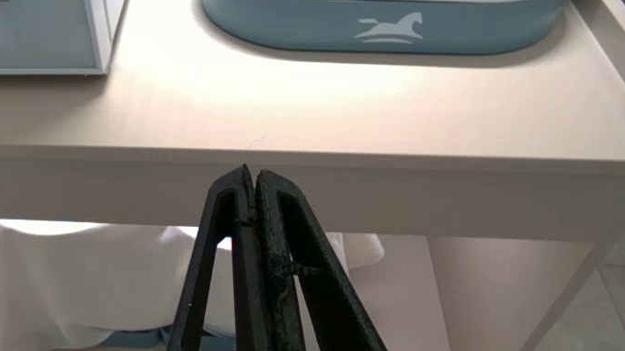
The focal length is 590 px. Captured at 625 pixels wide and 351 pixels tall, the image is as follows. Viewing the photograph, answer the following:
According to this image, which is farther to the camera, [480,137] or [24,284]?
[24,284]

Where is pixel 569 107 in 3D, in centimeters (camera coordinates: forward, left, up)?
(52.3, -19.9, 5.2)

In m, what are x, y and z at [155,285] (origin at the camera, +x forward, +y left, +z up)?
(0.748, 0.203, -0.142)

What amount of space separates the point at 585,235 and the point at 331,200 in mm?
226

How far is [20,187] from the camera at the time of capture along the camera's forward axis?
470 millimetres

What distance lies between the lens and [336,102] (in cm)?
50.2

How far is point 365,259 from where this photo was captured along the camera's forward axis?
86.6 cm

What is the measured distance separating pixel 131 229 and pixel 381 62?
36.2 centimetres

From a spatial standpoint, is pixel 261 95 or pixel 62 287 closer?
pixel 261 95

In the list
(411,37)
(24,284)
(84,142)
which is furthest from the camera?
(24,284)

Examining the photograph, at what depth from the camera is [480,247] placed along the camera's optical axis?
83.1cm

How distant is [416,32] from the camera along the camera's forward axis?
1.783 ft

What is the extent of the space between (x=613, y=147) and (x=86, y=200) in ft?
1.354

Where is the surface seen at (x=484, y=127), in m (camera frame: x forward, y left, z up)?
(0.497, -0.129, 0.036)

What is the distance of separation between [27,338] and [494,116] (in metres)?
0.671

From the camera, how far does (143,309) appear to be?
777 millimetres

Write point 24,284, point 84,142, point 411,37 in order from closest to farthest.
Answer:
point 84,142, point 411,37, point 24,284

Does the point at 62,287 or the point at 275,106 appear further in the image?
the point at 62,287

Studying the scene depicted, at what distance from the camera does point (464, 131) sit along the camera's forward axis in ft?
1.610

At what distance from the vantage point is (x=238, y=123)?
1.548 ft

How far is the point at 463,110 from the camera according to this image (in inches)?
20.00

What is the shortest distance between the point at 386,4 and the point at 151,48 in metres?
0.205

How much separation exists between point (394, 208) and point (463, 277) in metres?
0.420
